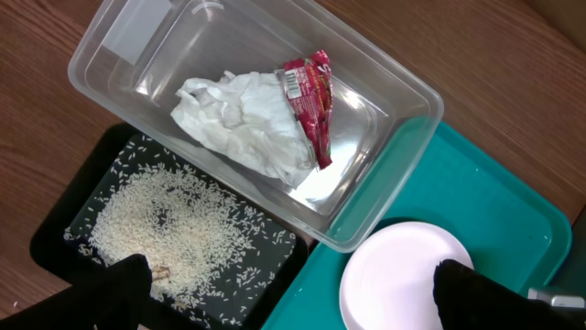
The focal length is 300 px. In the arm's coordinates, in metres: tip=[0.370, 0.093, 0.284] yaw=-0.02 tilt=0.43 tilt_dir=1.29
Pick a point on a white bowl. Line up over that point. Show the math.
White bowl: pixel (387, 279)
Where the gripper would land: (267, 184)
Offset right in the image: about 0.163 m
Offset up in the image: about -0.130 m
Image right, in the arm's axes = (cos(yaw), sin(yaw)) = (cos(-0.02), sin(-0.02)) = (1.000, -0.020)
Image up, in the arm's axes = (-sin(yaw), cos(yaw)) = (0.020, 1.000)
Move = offset right * image right + offset up * image up = 0.163 * (1.000, -0.020) + (-0.130) * (0.020, 1.000) = (0.160, -0.133) m
Goal = tip + move = (0.370, 0.093) + (0.160, -0.133) = (0.530, -0.040) m
Length of the move = sqrt(0.160^2 + (-0.133)^2) = 0.208 m
Already lined up (within 0.02 m)? 0.208 >= 0.02, so no
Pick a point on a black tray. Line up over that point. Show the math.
Black tray: pixel (56, 255)
Where the gripper would land: (267, 184)
Offset right in the image: about -0.254 m
Offset up in the image: about -0.085 m
Image right, in the arm's axes = (cos(yaw), sin(yaw)) = (cos(-0.02), sin(-0.02)) = (1.000, -0.020)
Image up, in the arm's axes = (-sin(yaw), cos(yaw)) = (0.020, 1.000)
Move = offset right * image right + offset up * image up = -0.254 * (1.000, -0.020) + (-0.085) * (0.020, 1.000) = (-0.256, -0.080) m
Goal = tip + move = (0.370, 0.093) + (-0.256, -0.080) = (0.114, 0.013) m
Length of the move = sqrt((-0.256)^2 + (-0.080)^2) = 0.268 m
Already lined up (within 0.02 m)? 0.268 >= 0.02, so no
